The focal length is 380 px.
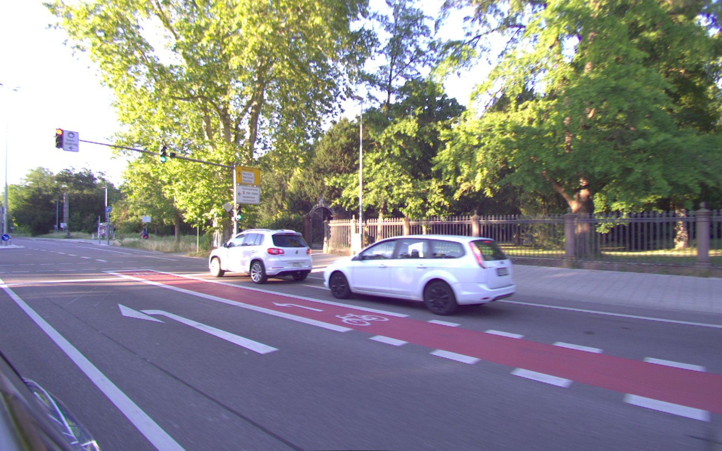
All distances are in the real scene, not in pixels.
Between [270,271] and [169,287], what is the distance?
279 centimetres

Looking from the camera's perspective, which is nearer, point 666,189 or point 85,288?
point 85,288

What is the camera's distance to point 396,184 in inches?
849

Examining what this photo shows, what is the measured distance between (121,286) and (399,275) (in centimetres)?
816

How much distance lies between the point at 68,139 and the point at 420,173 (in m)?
25.1

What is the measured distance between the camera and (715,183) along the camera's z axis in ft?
46.0

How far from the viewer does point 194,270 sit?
1618 cm

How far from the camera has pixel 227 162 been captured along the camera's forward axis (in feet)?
83.2

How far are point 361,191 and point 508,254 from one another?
13.7 meters

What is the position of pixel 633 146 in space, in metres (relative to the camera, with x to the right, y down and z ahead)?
(9.98, -2.73, 13.44)

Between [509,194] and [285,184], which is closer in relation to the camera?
[509,194]

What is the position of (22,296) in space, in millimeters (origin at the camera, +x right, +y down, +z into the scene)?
(-7752, 1632, 8740)

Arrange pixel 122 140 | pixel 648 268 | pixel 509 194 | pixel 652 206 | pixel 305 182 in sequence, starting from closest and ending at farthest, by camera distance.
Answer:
pixel 648 268 < pixel 652 206 < pixel 122 140 < pixel 509 194 < pixel 305 182

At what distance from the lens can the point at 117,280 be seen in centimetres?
1204

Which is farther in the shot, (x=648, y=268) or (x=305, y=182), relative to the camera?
(x=305, y=182)

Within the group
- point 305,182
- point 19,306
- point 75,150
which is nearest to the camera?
point 19,306

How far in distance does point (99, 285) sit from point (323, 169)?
41.4 metres

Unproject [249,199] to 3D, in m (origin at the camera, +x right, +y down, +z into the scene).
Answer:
(-6.38, -1.43, 22.58)

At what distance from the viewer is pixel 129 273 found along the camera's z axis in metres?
14.3

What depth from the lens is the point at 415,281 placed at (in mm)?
7281

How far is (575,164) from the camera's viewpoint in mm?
13327

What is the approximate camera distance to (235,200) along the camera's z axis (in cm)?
2545

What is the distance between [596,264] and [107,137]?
106 ft
